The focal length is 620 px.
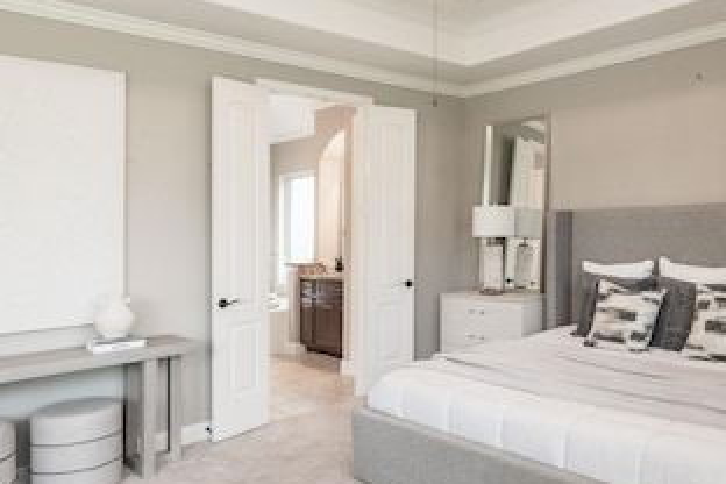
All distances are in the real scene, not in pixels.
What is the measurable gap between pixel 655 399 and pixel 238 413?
106 inches

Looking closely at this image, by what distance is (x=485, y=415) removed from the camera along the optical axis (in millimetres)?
2697

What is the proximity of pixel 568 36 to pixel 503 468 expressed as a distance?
9.58ft

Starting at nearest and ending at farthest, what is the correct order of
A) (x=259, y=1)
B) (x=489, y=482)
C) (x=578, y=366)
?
(x=489, y=482)
(x=578, y=366)
(x=259, y=1)

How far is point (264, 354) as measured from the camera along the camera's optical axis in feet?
14.3

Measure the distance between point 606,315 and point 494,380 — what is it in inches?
41.7

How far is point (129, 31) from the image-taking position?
389 centimetres

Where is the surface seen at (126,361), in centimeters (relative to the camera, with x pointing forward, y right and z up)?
(352, -123, -63)

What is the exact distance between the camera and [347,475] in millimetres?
3463

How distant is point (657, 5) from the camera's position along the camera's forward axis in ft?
11.7

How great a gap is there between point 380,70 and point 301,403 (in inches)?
106

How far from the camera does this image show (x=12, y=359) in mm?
3428

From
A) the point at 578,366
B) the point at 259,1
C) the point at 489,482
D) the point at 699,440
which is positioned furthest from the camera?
the point at 259,1

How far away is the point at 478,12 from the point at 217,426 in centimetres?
337

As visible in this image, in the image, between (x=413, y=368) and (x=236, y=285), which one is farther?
(x=236, y=285)

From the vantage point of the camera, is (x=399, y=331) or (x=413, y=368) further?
(x=399, y=331)

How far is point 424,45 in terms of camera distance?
15.0 feet

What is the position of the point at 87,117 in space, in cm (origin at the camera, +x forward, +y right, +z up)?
(372, -155, 72)

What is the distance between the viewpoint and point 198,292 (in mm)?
4214

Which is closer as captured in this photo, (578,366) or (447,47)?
(578,366)

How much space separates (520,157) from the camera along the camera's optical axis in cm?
510

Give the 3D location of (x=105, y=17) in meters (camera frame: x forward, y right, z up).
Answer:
(3.80, -1.49, 1.33)

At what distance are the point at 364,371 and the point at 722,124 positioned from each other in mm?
3183
